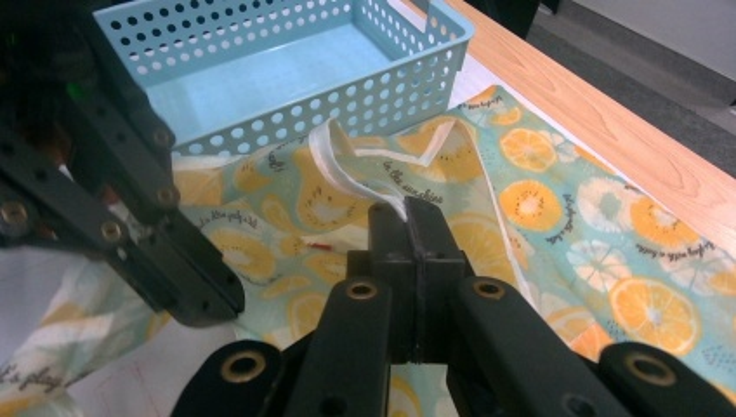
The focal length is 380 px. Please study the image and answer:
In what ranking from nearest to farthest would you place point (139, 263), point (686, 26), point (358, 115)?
1. point (139, 263)
2. point (358, 115)
3. point (686, 26)

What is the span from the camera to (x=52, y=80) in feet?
0.378

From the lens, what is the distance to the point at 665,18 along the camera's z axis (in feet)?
4.630

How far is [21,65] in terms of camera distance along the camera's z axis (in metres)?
0.110

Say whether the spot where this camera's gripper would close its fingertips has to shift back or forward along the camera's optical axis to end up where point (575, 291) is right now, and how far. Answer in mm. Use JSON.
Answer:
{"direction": "forward", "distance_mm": 147}

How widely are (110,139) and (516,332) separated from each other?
0.132 m

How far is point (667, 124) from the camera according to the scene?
51.91 inches

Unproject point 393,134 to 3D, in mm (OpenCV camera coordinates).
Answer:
(24, -69, 354)

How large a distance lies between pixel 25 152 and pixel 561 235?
301mm

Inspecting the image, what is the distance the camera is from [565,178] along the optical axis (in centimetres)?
29.6

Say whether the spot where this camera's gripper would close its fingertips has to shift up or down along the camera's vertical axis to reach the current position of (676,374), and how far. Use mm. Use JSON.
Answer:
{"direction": "down", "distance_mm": 18}

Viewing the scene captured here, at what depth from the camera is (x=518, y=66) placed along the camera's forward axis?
44.5 centimetres

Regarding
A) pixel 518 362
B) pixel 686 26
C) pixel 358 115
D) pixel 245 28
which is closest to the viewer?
pixel 518 362

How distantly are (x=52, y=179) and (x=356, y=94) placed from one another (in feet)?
0.704

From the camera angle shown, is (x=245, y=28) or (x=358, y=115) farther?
(x=245, y=28)

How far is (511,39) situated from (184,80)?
39.7cm

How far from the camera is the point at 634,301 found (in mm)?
251

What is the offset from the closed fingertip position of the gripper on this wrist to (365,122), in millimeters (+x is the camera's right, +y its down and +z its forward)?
(-10, -79, 208)

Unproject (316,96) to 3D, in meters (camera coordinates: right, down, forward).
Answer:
(-0.036, -0.079, 0.268)

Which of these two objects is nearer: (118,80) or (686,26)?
(118,80)

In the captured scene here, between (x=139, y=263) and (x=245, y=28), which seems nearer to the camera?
(x=139, y=263)

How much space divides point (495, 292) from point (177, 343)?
0.785ft

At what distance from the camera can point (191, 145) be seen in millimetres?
248

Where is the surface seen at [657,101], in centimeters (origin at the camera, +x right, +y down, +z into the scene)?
(107.6, -39.5, 138.9)

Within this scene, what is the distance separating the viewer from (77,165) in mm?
137

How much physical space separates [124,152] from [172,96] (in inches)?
12.28

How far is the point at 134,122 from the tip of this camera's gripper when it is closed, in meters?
0.098
